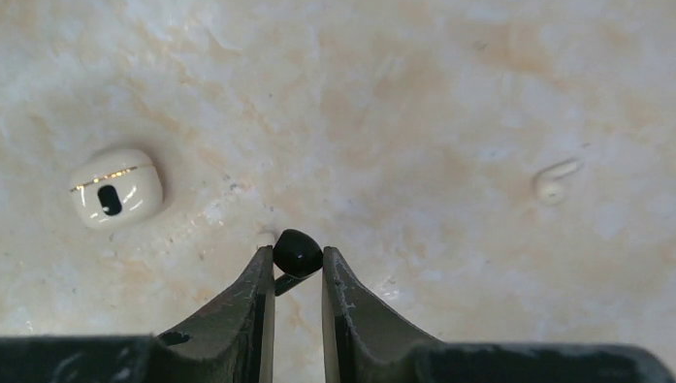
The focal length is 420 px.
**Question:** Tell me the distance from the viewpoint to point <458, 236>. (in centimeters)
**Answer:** ~26.4 cm

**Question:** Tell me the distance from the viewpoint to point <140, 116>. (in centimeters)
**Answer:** ~26.1 cm

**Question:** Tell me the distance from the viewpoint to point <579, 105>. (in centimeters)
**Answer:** ~26.0 cm

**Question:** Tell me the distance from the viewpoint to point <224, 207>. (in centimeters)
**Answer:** ~26.4 cm

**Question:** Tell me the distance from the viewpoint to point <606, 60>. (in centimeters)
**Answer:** ~25.8 cm

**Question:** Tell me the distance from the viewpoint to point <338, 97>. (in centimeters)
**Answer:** ~26.0 cm

